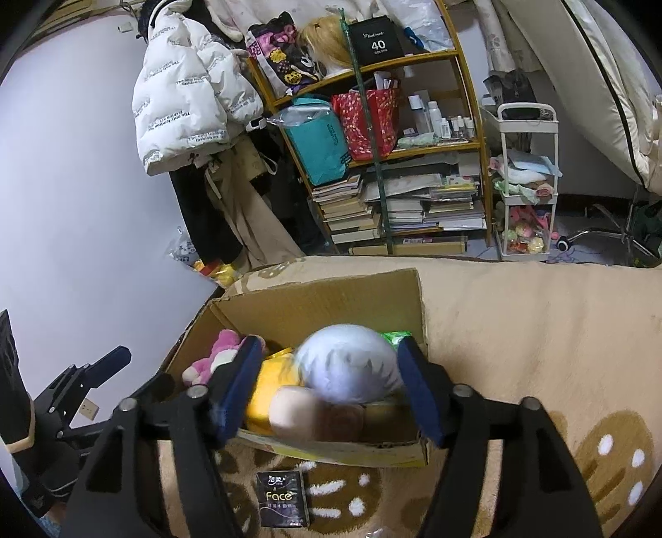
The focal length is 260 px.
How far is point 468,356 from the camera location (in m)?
0.234

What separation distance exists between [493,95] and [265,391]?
0.929 m

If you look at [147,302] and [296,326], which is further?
[147,302]

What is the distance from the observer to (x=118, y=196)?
78.0cm

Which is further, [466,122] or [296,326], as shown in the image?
[466,122]

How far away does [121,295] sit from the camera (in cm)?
82.2

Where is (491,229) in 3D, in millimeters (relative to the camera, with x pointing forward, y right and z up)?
(851, 639, 177)

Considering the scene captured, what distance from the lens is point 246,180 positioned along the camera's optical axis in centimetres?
92.5

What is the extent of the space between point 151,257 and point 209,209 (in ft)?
1.250

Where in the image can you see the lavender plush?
[347, 368]

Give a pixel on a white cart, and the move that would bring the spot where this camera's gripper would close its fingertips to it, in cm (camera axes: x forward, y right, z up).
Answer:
(526, 182), offset (42.1, 57.8, 30.7)

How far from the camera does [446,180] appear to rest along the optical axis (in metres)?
0.829

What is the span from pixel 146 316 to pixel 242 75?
105.3 cm

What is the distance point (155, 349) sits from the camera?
95.8 centimetres

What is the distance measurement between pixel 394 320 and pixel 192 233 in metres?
0.941

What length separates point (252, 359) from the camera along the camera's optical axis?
10.0 centimetres

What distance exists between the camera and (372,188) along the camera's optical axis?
921 mm

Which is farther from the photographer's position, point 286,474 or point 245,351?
point 286,474

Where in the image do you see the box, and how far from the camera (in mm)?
(322,289), 240 mm

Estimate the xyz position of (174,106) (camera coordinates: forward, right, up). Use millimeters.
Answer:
(512, -443, 480)
